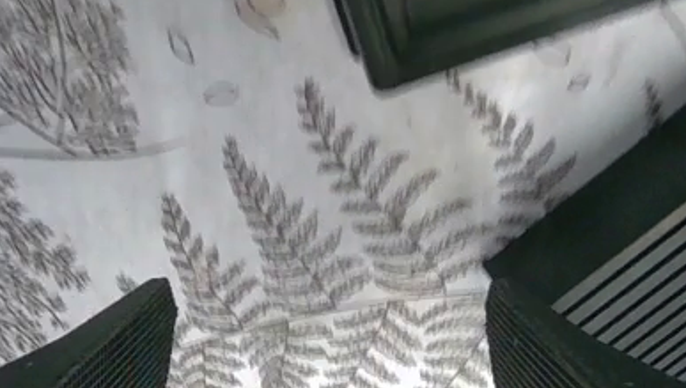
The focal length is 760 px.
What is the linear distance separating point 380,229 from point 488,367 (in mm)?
44

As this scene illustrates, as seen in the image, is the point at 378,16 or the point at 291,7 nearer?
the point at 378,16

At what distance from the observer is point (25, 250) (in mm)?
160

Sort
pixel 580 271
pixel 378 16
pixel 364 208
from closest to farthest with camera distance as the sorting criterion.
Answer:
pixel 378 16 → pixel 580 271 → pixel 364 208

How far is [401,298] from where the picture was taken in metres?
0.171

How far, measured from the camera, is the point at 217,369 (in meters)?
0.173

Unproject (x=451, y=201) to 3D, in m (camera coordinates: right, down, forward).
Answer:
(0.023, 0.001, 0.164)

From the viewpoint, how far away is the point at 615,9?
0.117 metres

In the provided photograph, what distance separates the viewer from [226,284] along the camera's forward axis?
166 millimetres

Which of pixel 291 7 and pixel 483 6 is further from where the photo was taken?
pixel 291 7

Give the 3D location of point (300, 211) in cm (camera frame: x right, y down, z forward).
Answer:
(-0.9, 0.4, 16.2)

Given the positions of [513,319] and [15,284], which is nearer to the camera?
[513,319]

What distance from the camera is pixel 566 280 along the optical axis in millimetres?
144

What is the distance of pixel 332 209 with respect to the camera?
16.3 centimetres

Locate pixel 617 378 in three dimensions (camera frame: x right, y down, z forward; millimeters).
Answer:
(34, 23, 93)

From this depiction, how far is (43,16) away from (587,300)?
11.6 cm

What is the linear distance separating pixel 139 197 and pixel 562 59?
92mm

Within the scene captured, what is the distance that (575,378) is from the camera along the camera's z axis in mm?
95

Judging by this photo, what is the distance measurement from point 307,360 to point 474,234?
0.155 feet

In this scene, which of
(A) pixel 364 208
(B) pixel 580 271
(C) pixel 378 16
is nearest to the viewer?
(C) pixel 378 16

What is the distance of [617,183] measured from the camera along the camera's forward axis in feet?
0.503

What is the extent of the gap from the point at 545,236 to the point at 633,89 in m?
0.036

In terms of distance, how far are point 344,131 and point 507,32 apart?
1.95 inches
